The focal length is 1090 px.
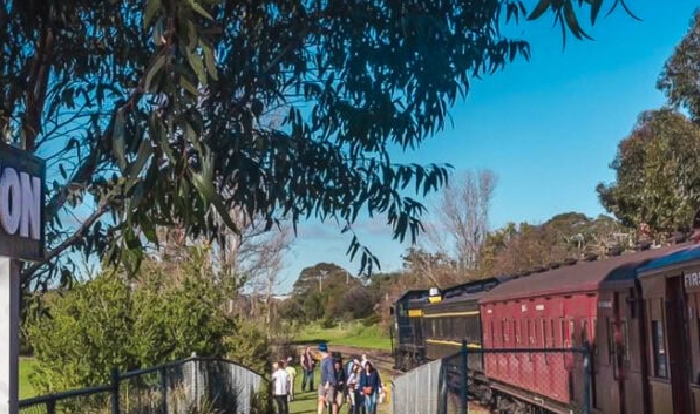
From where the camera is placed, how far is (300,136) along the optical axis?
27.3ft

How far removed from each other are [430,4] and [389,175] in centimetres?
145

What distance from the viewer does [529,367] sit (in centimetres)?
2216

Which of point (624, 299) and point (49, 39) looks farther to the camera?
point (624, 299)

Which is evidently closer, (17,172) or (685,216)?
(17,172)

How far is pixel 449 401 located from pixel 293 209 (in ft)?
37.9

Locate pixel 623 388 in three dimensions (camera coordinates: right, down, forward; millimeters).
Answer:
(3977, 2662, 16381)

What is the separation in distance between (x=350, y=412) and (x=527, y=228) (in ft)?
167

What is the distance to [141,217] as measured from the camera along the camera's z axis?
478cm

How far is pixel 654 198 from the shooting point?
99.1ft

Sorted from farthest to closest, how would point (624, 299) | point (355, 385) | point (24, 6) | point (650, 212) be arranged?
point (650, 212) → point (355, 385) → point (624, 299) → point (24, 6)

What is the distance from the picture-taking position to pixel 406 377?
21.6 m

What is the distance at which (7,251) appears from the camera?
5.50 meters

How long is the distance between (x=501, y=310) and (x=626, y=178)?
13.0 m

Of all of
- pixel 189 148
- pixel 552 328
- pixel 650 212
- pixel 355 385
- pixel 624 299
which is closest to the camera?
pixel 189 148

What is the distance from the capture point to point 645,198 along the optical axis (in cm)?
3068

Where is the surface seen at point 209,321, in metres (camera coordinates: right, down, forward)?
(-2.67, 2.18, 20.59)

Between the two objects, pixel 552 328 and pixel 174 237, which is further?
pixel 552 328

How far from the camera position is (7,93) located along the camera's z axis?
8733 millimetres

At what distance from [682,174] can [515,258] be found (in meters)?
39.7

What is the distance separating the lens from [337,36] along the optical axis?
8782mm

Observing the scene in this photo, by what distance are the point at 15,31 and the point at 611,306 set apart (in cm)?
1098

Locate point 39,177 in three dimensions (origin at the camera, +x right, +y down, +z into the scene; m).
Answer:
(-1.75, -0.17, 6.04)
